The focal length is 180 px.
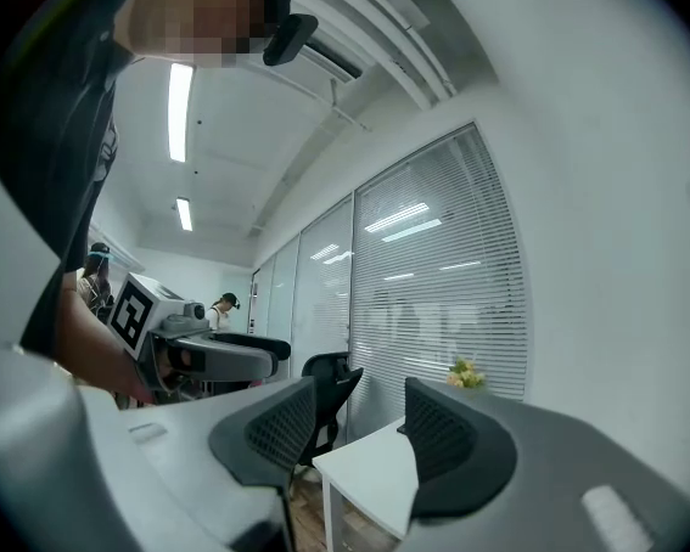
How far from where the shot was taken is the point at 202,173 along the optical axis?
2.704m

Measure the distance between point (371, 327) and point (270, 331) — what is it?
2367mm

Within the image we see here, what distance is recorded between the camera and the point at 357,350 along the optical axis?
1320 millimetres

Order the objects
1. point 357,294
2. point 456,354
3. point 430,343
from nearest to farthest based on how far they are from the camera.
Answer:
1. point 456,354
2. point 430,343
3. point 357,294

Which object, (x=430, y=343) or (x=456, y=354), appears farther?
(x=430, y=343)

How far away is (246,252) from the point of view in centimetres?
505.4

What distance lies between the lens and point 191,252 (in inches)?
168.09

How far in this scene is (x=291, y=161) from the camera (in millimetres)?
2708

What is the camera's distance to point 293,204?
10.321 feet

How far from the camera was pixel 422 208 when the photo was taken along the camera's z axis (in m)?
1.102

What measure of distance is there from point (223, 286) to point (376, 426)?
16.477ft

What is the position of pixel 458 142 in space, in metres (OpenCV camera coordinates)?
(0.726, -0.897, 0.950)

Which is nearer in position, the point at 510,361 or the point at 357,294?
the point at 510,361

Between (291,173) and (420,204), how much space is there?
280.2 centimetres

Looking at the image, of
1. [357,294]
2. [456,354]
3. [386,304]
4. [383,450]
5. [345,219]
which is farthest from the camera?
[345,219]

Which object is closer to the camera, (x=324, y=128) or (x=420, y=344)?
(x=420, y=344)

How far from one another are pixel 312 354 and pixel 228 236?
471.9 centimetres

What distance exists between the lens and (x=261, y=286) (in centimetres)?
403.7

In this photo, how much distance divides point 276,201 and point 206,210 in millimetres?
1802

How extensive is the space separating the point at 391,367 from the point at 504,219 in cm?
105.4

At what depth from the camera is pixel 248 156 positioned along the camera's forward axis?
257.4cm

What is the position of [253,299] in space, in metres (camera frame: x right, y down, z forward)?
(-2.348, 0.588, 4.495)

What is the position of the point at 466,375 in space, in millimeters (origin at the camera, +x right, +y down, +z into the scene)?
(510, 417, 621)
